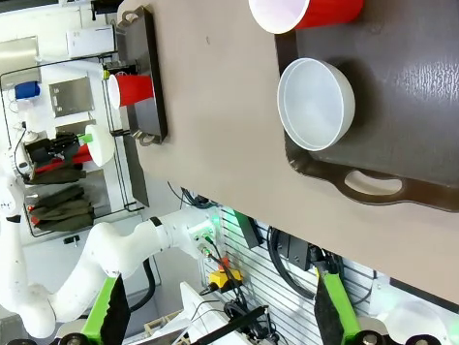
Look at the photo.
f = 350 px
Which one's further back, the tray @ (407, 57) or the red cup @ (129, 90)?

The red cup is the farther one.

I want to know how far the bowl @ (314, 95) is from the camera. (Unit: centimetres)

Approximately 45.1 centimetres.

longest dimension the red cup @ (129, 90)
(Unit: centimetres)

12.7 centimetres, roughly.

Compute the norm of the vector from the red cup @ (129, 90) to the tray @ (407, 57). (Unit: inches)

It comes to 29.1 inches.

